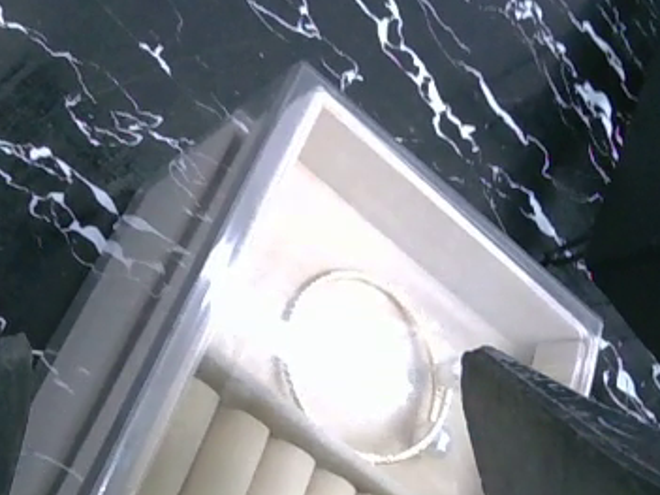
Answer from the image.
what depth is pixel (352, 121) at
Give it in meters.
Pixel (352, 121) has a depth from the camera of 0.204m.

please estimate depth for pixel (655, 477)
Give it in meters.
From the lens, pixel (655, 477) is about 0.085m away.

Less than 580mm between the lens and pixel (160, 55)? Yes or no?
yes

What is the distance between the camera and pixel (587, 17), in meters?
The distance between the lens and pixel (587, 17) is 0.539m.

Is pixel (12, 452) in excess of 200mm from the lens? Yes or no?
no

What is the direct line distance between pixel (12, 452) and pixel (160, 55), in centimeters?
Measured point to point, pixel (12, 452) and pixel (160, 55) are 20.3cm apart.

